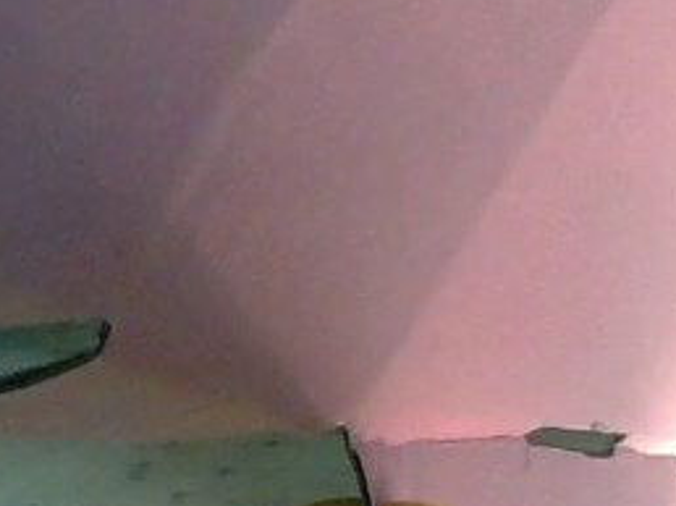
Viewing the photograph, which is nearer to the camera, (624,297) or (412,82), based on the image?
(412,82)

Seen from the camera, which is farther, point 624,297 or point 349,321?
point 624,297

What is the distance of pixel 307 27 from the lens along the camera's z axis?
0.367 feet

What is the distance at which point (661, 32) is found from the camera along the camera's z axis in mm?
151

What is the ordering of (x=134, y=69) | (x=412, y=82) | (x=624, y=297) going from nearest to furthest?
1. (x=134, y=69)
2. (x=412, y=82)
3. (x=624, y=297)

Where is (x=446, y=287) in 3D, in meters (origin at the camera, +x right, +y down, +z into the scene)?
(0.015, 0.005, 0.144)

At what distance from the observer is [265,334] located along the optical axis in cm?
12.7

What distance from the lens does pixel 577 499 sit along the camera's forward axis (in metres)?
0.188

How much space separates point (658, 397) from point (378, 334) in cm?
8.0

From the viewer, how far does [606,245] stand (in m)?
0.164

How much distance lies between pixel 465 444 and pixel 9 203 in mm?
88

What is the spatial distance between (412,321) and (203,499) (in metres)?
0.037

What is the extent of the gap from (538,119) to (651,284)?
0.051 m

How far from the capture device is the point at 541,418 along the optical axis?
0.173 meters

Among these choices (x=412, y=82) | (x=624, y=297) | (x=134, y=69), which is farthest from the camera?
(x=624, y=297)

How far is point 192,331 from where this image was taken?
120 mm

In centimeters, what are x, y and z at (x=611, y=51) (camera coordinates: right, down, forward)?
(4.0, -2.9, 14.5)

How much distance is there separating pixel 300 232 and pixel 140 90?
0.029 metres

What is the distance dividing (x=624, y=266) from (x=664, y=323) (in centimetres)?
2.2

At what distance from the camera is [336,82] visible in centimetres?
11.7

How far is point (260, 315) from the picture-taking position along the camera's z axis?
125 millimetres

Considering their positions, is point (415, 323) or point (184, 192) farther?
point (415, 323)

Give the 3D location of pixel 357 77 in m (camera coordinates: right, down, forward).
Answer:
(0.002, -0.021, 0.119)
